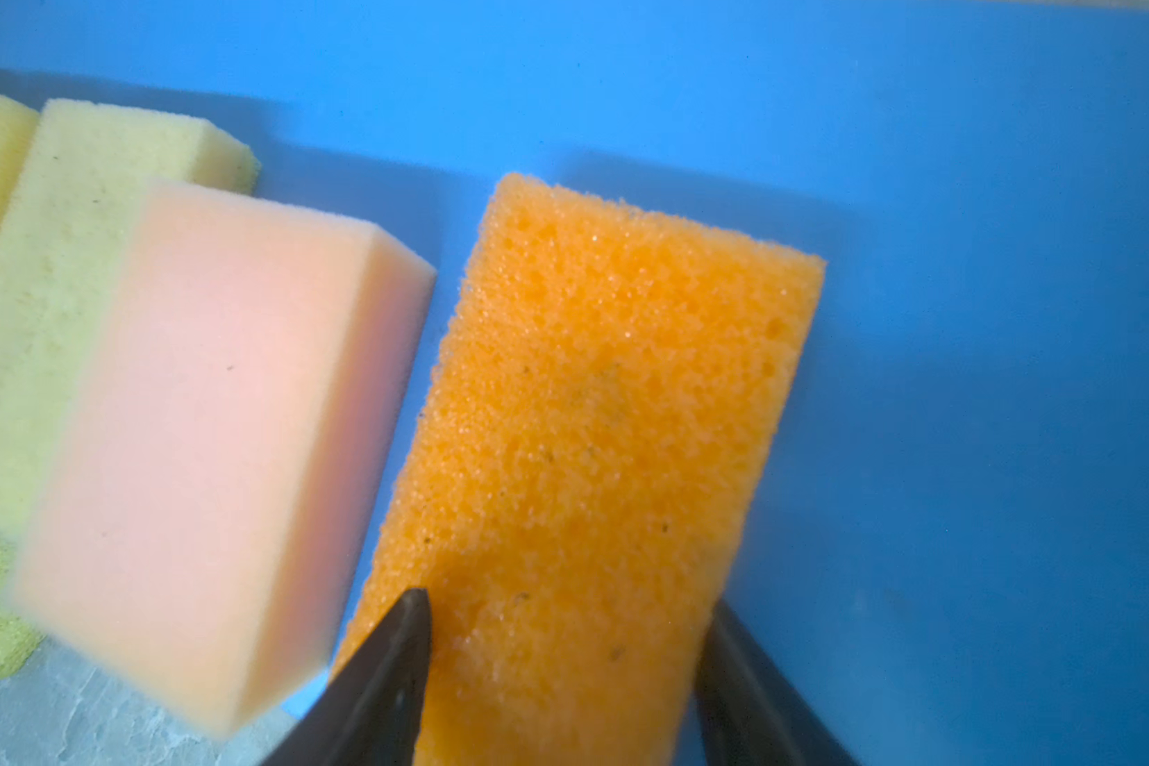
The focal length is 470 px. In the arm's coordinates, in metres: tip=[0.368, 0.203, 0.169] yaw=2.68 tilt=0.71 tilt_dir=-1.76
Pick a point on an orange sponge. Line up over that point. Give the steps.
Orange sponge: pixel (624, 339)
Where the gripper would land: (553, 616)
Offset right in the picture ≈ 0.016 m
Offset up in the picture ≈ 0.051 m
Picture right, in the arm's axes = (cos(yaw), sin(yaw)) = (cos(2.68), sin(2.68)) = (-0.895, 0.445)
Picture up, in the arm's axes = (-sin(yaw), cos(yaw)) = (-0.445, -0.895)
Move = offset right × picture right + offset up × picture up = 0.016 × (-0.895, 0.445) + 0.051 × (-0.445, -0.895) = (-0.037, -0.039) m
Target = tip + move = (0.368, 0.203) + (-0.037, -0.039) = (0.331, 0.164) m
Length of the move = √((-0.037)² + (-0.039)²) = 0.054 m
Lined up before moving (within 0.02 m)? 0.054 ≥ 0.02, so no
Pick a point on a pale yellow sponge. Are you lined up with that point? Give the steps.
Pale yellow sponge: pixel (101, 151)
Where the gripper would land: (553, 616)
Offset right in the picture ≈ -0.133 m
Offset up in the picture ≈ 0.113 m
Picture right, in the arm's axes = (cos(yaw), sin(yaw)) = (cos(2.68), sin(2.68)) = (-0.895, 0.445)
Picture up, in the arm's axes = (-sin(yaw), cos(yaw)) = (-0.445, -0.895)
Move = offset right × picture right + offset up × picture up = -0.133 × (-0.895, 0.445) + 0.113 × (-0.445, -0.895) = (0.069, -0.160) m
Target = tip + move = (0.368, 0.203) + (0.069, -0.160) = (0.437, 0.043) m
Length of the move = √(0.069² + (-0.160)²) = 0.174 m
Lined up (within 0.02 m)? 0.174 ≥ 0.02, so no
